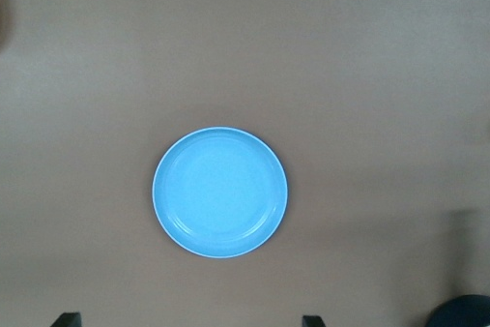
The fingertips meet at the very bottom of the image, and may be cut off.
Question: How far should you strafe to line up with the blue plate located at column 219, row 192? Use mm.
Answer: 15 millimeters right

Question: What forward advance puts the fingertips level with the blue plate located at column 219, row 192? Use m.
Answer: ~0.409 meters

